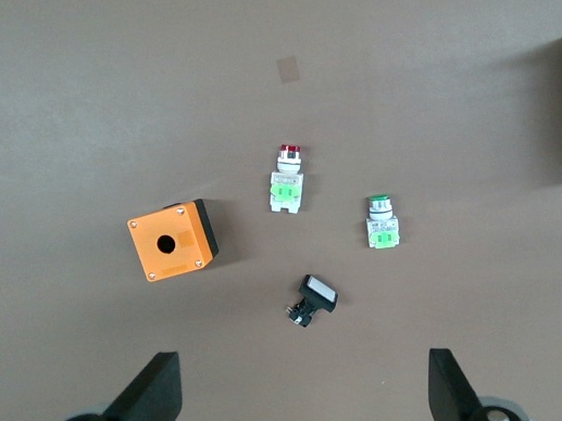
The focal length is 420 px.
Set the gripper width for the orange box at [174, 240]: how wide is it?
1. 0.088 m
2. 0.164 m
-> 1.
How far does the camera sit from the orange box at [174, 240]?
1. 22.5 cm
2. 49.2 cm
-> 2.
